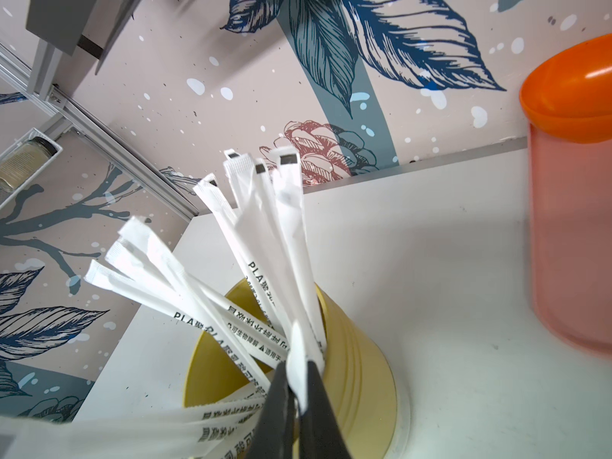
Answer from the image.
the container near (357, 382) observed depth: 15 centimeters
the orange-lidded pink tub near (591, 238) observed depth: 23 centimeters
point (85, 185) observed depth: 60 centimeters
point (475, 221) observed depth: 29 centimeters
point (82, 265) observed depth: 59 centimeters
